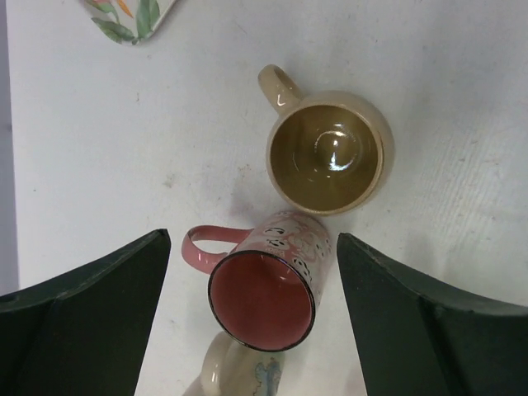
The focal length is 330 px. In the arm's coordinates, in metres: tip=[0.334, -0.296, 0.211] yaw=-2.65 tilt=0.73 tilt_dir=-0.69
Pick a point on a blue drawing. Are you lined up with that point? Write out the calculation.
Blue drawing: pixel (269, 375)
Going straight down, the gripper lands at: (307, 191)
Offset right in the image ≈ -0.036 m
Offset up in the image ≈ -0.199 m
Image right, in the arm's axes = (cos(yaw), sin(yaw)) = (cos(-2.65), sin(-2.65)) = (-0.882, -0.472)
Image up, in the arm's axes = (-sin(yaw), cos(yaw)) = (0.472, -0.882)
Move = offset right * image right + offset up * image up = -0.036 * (-0.882, -0.472) + (-0.199) * (0.472, -0.882) = (-0.062, 0.193) m
Target = tip + move = (0.334, -0.296) + (-0.062, 0.193) = (0.272, -0.103) m
Distance to move = sqrt((-0.062)^2 + 0.193^2) = 0.203 m
Lined up (within 0.02 m)? 0.203 >= 0.02, so no
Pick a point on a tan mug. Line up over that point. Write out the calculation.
Tan mug: pixel (330, 153)
Going straight down, the gripper lands at: (307, 191)
Offset right in the image ≈ 0.009 m
Offset up in the image ≈ 0.027 m
Image right, in the arm's axes = (cos(yaw), sin(yaw)) = (cos(-2.65), sin(-2.65)) = (-0.882, -0.472)
Image up, in the arm's axes = (-sin(yaw), cos(yaw)) = (0.472, -0.882)
Move = offset right * image right + offset up * image up = 0.009 * (-0.882, -0.472) + 0.027 * (0.472, -0.882) = (0.005, -0.028) m
Target = tip + move = (0.334, -0.296) + (0.005, -0.028) = (0.339, -0.324) m
Distance to move = sqrt(0.005^2 + (-0.028)^2) = 0.028 m
Already lined up (within 0.02 m)? 0.028 >= 0.02, so no
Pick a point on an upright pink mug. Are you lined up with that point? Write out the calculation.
Upright pink mug: pixel (268, 285)
Going straight down, the gripper lands at: (307, 191)
Offset right in the image ≈ -0.045 m
Offset up in the image ≈ -0.109 m
Image right, in the arm's axes = (cos(yaw), sin(yaw)) = (cos(-2.65), sin(-2.65)) = (-0.882, -0.472)
Image up, in the arm's axes = (-sin(yaw), cos(yaw)) = (0.472, -0.882)
Move = offset right * image right + offset up * image up = -0.045 * (-0.882, -0.472) + (-0.109) * (0.472, -0.882) = (-0.012, 0.117) m
Target = tip + move = (0.334, -0.296) + (-0.012, 0.117) = (0.322, -0.179) m
Distance to move = sqrt((-0.012)^2 + 0.117^2) = 0.118 m
Lined up (within 0.02 m)? 0.118 >= 0.02, so no
